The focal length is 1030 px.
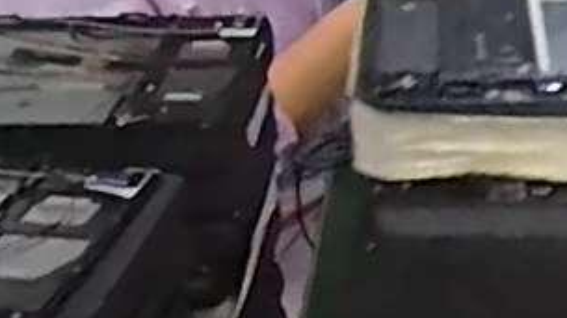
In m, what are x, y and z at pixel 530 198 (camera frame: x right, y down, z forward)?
(0.066, 0.010, 0.272)

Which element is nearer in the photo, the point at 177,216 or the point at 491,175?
the point at 491,175

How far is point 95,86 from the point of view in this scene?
0.64m

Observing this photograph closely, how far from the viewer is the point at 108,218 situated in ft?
1.57

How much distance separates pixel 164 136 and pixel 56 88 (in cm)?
9.1

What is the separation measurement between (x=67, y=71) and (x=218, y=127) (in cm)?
11.1

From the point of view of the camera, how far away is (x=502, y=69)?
26.7 centimetres

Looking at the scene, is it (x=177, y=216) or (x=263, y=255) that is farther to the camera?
(x=263, y=255)

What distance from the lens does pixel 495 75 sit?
0.874ft

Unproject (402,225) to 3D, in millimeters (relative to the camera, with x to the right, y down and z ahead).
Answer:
(32, 18, 276)

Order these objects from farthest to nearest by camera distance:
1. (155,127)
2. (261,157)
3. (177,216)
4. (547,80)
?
1. (261,157)
2. (155,127)
3. (177,216)
4. (547,80)

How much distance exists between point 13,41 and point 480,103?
0.49 meters

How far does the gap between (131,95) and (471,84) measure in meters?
0.37

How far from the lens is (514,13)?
0.950 ft

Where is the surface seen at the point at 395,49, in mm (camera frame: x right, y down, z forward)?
(30, -29, 275)

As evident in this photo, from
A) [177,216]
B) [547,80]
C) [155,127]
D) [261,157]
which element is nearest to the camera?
[547,80]

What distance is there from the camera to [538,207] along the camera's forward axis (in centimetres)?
27.1

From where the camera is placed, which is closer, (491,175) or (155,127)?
(491,175)

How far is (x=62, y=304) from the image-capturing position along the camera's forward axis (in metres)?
0.40

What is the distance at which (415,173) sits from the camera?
0.912 feet

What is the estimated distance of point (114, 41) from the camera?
691mm

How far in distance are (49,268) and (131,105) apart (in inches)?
7.25
